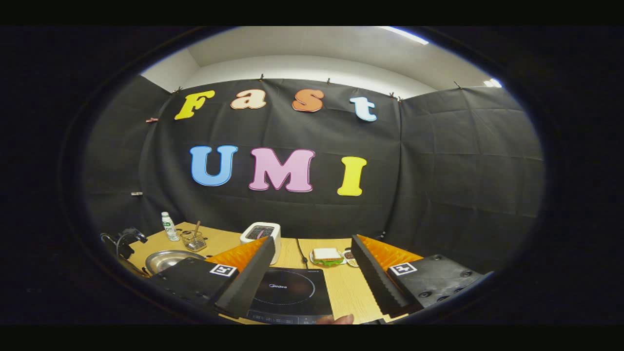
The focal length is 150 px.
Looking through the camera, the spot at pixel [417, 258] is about 7.5 centimeters away.
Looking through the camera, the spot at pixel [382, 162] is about 84.5 centimeters away.
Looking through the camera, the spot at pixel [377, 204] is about 88.0 centimeters away.
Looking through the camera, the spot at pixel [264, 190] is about 79.4 centimeters away.
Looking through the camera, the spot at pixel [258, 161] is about 76.6 centimeters away.
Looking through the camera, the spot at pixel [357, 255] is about 11.7 centimeters away.
